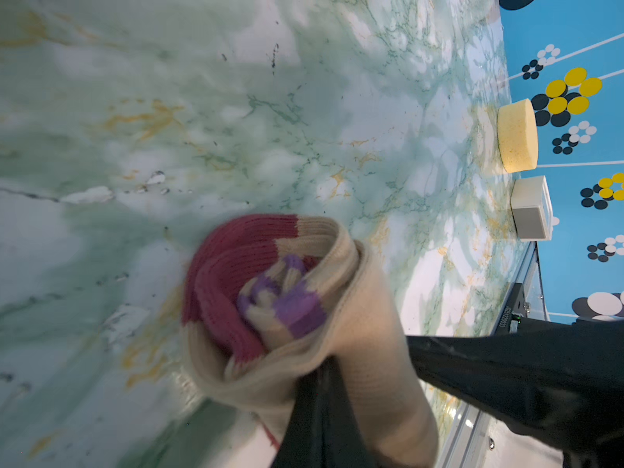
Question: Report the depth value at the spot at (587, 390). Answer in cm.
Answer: Its depth is about 7.4 centimetres.

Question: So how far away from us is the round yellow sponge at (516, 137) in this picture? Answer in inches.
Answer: It's 14.5 inches away.

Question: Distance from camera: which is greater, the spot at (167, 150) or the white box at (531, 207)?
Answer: The more distant is the white box at (531, 207).

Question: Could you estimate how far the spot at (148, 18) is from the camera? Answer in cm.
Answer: Looks like 8.4 centimetres.

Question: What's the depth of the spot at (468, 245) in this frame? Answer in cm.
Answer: About 28.0 centimetres.

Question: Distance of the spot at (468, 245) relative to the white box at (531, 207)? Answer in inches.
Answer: ~8.8 inches

